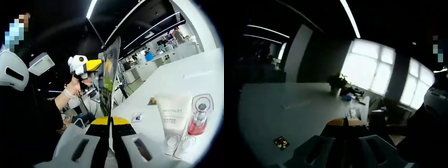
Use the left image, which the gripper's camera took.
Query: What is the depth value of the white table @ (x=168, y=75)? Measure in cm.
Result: 51.5
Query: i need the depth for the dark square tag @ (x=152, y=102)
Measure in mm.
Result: 360
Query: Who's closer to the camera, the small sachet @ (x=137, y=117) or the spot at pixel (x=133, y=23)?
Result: small sachet @ (x=137, y=117)
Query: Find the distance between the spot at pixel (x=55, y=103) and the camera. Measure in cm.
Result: 26.2
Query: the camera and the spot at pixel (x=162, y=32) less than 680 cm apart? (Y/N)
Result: Y
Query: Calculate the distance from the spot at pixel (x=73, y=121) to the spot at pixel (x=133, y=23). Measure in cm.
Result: 404.7
